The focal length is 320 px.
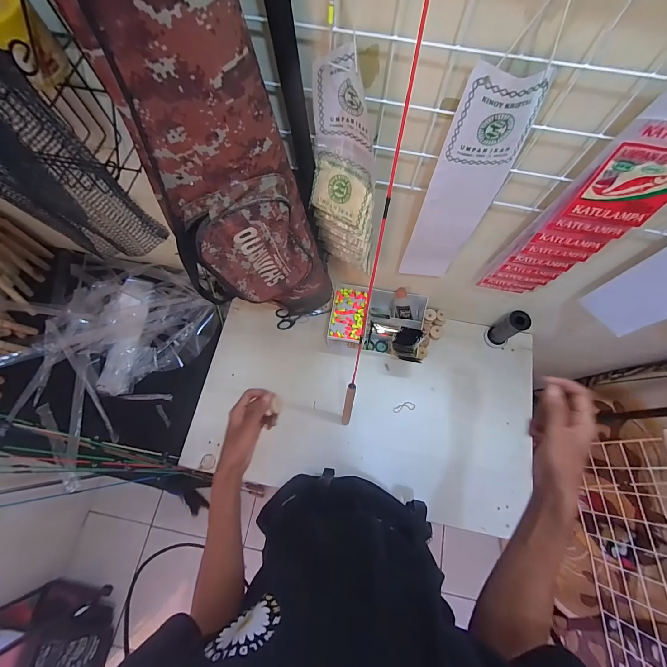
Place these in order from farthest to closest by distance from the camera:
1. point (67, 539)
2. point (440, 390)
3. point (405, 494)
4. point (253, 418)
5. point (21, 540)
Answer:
point (67, 539), point (21, 540), point (440, 390), point (405, 494), point (253, 418)

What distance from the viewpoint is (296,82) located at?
0.346 m

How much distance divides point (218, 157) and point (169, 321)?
587 millimetres

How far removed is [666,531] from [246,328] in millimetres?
1102

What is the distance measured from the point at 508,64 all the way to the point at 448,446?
0.695 m

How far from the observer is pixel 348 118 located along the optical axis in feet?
1.255

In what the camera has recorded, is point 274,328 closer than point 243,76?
No

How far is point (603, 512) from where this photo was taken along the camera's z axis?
2.806ft

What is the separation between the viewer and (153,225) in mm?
376

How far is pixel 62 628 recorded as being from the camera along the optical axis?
1.048 metres

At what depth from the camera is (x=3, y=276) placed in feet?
2.642

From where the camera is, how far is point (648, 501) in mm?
744

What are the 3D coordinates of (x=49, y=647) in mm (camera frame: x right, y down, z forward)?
(-908, 1001, 1008)

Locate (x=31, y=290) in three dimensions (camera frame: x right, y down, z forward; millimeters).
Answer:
(-825, -118, 864)

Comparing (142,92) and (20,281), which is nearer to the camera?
(142,92)

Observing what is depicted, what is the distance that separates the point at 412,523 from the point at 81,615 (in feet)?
4.355

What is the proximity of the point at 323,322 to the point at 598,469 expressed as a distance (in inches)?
33.66

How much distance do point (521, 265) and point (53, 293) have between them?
3.622 feet

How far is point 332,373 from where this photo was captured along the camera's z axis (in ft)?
2.628

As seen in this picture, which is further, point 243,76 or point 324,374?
point 324,374

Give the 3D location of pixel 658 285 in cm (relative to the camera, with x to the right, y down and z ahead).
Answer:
(50.7, -7.5, 49.3)

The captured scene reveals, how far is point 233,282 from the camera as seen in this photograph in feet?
1.642

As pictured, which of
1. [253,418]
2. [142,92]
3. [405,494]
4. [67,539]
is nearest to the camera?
[142,92]
